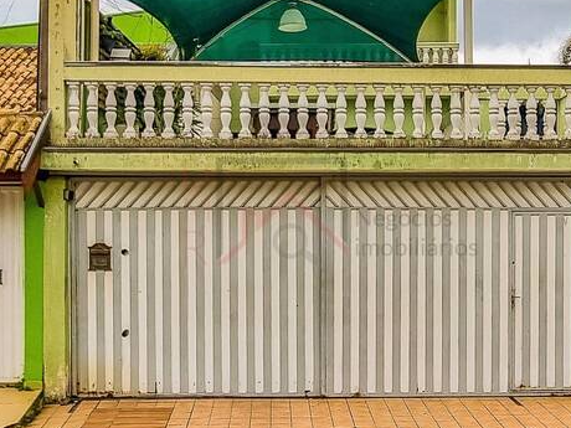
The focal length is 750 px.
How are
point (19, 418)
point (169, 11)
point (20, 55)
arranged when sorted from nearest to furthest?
point (19, 418) < point (169, 11) < point (20, 55)

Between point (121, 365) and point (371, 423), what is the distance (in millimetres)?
2702

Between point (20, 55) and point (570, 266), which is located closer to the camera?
point (570, 266)

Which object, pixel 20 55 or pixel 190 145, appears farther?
pixel 20 55

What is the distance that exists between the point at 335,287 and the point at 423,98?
217cm

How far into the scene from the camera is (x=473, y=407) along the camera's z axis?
293 inches

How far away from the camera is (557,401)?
25.0ft

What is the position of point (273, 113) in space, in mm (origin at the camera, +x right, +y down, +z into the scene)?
(-126, -1090, 8114)

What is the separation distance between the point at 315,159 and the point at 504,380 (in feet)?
10.1

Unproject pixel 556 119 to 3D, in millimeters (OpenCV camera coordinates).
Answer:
(2863, -996, 7732)

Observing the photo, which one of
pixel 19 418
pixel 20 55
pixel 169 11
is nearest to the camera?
pixel 19 418

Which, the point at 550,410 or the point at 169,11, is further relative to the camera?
the point at 169,11

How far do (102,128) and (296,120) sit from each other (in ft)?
6.81

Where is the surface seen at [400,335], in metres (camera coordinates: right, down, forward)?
(1.21, 1.28, 7.82)

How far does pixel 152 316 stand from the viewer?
7873mm

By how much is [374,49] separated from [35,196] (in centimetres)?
438

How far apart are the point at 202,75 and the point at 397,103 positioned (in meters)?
2.03

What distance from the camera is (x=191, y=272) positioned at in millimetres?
7883

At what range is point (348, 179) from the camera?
7811 millimetres

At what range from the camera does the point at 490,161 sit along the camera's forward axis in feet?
24.7

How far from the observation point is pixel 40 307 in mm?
7901

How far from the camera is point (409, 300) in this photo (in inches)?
308

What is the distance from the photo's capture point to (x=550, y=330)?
25.5 ft
